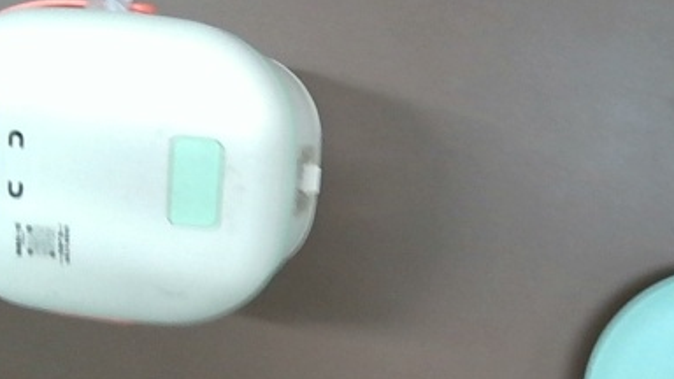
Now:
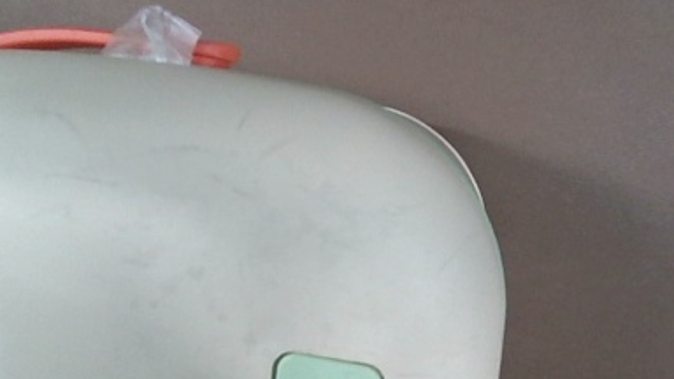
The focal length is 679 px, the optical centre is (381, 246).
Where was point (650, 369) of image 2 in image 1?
[437, 219]
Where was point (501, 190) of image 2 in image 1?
[335, 107]
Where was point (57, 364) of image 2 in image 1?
[67, 152]
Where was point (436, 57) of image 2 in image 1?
[289, 24]
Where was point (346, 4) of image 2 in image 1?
out of view
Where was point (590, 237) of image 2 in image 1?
[393, 135]
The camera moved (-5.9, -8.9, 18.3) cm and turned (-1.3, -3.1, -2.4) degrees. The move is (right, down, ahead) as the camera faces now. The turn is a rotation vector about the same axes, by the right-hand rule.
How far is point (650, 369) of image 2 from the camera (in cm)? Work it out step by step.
In image 1: (437, 219)
Lens distortion: small
With the camera's turn undone = (437, 219) rotated by (1.3, 3.1, 2.4) degrees = (476, 207)
Shift in x = 476 - 650 = -174 px
Pixels from centre = 476 - 381 = 95 px
Depth = (focal length * move right - pixels from centre * move ahead) / shift = (679 * (-5.9) - 95 * 18.3) / (-174) = (-4006.1 - 1738.5) / (-174) = -5744.6 / (-174) = 33.0 cm
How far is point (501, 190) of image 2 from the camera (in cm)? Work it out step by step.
In image 1: (335, 107)
Lens distortion: small
With the camera's turn undone = (335, 107) rotated by (1.3, 3.1, 2.4) degrees = (378, 90)
Shift in x = 378 - 501 = -123 px
Pixels from centre = 378 - 381 = -3 px
Depth = (focal length * move right - pixels from centre * move ahead) / shift = (679 * (-5.9) - (-3) * 18.3) / (-123) = (-4006.1 - (-54.9)) / (-123) = -3951.2 / (-123) = 32.1 cm
